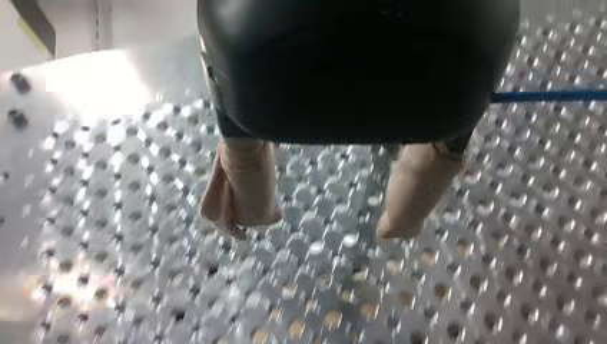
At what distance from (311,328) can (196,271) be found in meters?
0.071

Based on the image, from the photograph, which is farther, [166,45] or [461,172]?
[166,45]

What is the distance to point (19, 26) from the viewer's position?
0.772 meters

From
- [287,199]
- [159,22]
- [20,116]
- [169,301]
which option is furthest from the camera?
[159,22]

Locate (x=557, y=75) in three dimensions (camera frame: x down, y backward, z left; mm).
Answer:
(-74, -292, -167)

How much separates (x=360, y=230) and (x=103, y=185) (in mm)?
158

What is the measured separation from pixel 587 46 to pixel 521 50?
0.046 metres

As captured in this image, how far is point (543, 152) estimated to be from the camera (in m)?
0.267

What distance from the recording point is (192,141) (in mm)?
280

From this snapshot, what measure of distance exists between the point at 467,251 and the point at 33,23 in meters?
1.033

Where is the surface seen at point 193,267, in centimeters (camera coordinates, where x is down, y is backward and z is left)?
(4.6, -24.4, 6.4)

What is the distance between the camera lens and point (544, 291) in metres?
0.232

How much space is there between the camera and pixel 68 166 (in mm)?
274

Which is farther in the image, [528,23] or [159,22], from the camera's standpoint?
[159,22]

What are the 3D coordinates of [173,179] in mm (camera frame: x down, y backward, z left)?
(-4, -269, 83)

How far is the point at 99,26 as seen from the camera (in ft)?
4.076

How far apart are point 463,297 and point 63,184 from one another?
24.4 cm

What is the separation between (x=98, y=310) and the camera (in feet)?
0.773

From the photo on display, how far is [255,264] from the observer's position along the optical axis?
0.801ft

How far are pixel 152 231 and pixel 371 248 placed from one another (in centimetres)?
12.9

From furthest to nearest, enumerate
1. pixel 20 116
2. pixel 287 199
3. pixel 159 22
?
pixel 159 22 → pixel 20 116 → pixel 287 199

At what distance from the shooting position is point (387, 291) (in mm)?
235

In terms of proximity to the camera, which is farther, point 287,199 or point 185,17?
point 185,17
